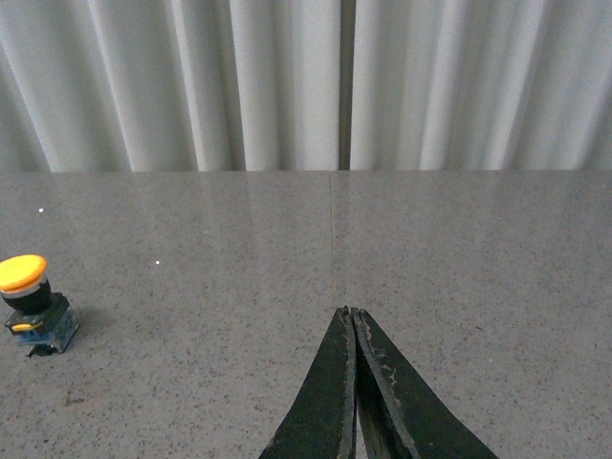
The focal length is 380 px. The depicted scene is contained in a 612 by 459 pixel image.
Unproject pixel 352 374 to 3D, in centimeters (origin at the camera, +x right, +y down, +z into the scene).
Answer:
(0.9, 2.7, 7.3)

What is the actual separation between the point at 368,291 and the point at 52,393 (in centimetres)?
26.9

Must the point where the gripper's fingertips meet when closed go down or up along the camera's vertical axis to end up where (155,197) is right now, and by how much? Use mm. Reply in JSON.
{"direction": "up", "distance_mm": 76}

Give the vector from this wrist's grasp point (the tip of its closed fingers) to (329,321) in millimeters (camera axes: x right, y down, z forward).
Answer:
(12, 54, 233)

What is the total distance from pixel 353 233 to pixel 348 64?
278 millimetres

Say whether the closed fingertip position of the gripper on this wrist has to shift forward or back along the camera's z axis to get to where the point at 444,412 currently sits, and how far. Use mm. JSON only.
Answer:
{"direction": "back", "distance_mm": 37}

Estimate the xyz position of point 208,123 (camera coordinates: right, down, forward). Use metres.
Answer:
(-0.157, -0.178, 0.613)

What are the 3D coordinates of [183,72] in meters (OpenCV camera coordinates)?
(-0.186, -0.245, 0.573)

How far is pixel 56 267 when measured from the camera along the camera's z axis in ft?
1.342

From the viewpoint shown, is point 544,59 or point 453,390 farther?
point 544,59

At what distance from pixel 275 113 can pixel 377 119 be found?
16.3 centimetres

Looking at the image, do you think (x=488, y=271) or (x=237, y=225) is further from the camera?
(x=237, y=225)

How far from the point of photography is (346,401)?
6.6cm

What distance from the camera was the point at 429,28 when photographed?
0.539 metres

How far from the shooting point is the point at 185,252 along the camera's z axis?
42.9 centimetres

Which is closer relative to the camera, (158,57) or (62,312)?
(62,312)

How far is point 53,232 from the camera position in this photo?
474 mm

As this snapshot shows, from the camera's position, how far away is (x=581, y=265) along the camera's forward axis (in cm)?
39.9

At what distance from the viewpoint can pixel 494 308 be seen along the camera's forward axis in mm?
345

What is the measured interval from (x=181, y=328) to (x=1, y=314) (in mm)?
172

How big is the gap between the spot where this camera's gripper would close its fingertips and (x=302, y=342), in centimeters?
22.2

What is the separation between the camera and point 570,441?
0.788 feet

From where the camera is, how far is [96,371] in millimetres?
290

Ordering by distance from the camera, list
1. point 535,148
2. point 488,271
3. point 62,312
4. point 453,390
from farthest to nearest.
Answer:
point 535,148 > point 488,271 > point 62,312 > point 453,390

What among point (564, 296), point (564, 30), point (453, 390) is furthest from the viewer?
point (564, 30)

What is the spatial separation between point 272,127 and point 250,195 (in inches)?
5.44

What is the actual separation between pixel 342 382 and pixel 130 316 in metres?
0.322
